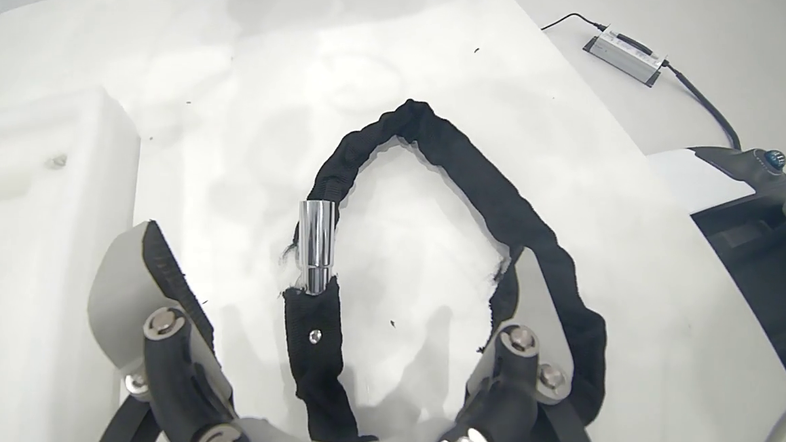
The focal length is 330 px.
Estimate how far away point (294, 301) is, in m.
0.172
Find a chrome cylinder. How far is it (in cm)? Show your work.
Location: (316, 212)
Opposite edges: (314, 295), (318, 200)
Apparent size = sqrt((318 - 314)^2 + (295 - 200)^2) = 95 px
Physical size ≈ 4.9 cm
Depth = focal length * physical size / apparent size = 330 * 4.9 / 95 = 17.0 cm
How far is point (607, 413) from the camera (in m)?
0.165
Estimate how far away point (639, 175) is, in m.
0.233
